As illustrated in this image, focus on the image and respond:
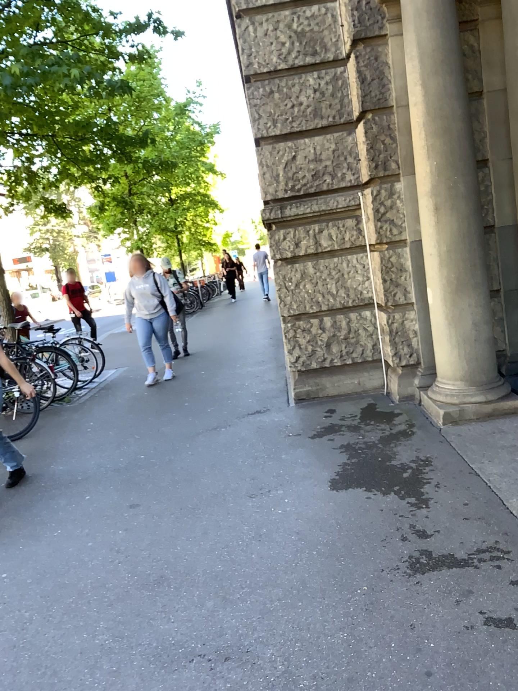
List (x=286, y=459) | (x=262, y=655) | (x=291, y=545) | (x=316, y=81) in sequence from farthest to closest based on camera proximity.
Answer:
(x=316, y=81) → (x=286, y=459) → (x=291, y=545) → (x=262, y=655)

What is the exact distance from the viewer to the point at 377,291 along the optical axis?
4.78 metres

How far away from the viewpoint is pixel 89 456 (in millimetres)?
4562

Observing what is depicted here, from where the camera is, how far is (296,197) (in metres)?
4.93

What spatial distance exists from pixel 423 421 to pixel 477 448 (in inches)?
26.8

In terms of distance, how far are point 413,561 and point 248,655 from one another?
2.69 ft

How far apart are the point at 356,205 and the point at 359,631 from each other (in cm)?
365

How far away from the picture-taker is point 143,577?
270 cm

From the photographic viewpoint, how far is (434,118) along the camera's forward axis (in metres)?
3.81

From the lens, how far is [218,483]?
145 inches

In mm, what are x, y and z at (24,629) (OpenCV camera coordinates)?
(-1006, 1218, 2465)

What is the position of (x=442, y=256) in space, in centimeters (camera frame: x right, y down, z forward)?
(127, -60, 400)

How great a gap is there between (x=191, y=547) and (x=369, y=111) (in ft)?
11.4

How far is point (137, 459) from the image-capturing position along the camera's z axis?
434 centimetres

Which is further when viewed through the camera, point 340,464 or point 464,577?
point 340,464

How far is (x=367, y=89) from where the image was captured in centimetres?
445

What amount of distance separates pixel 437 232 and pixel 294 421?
5.98 feet

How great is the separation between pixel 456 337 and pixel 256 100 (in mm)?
2527

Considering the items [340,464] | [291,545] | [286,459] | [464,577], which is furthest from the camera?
[286,459]

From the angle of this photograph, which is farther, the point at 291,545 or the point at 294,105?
the point at 294,105

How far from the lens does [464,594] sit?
221cm

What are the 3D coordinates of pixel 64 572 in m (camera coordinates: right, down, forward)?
(-0.97, 1.13, 2.87)

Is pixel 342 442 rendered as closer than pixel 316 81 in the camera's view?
Yes
